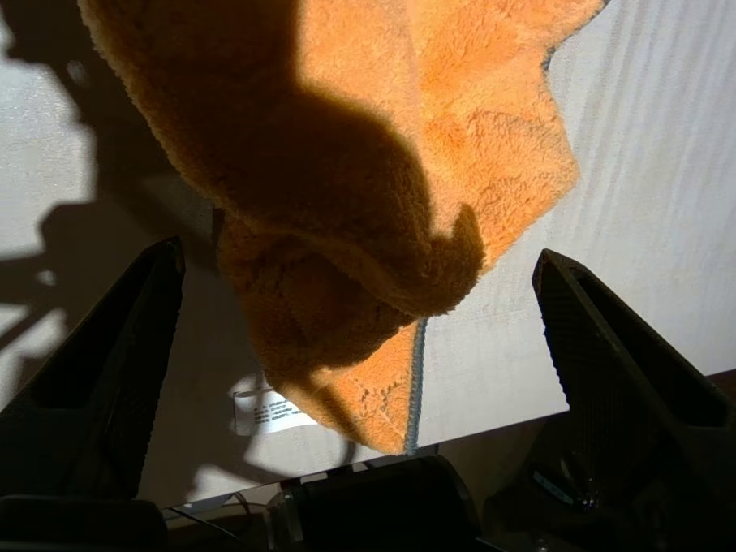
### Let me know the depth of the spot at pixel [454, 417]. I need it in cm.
27.3

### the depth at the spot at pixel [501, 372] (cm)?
27.2

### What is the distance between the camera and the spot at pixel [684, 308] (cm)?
30.2

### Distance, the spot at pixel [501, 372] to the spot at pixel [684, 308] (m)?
0.112

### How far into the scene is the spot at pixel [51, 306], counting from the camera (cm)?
17.7

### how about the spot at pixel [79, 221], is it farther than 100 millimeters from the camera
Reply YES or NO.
YES.

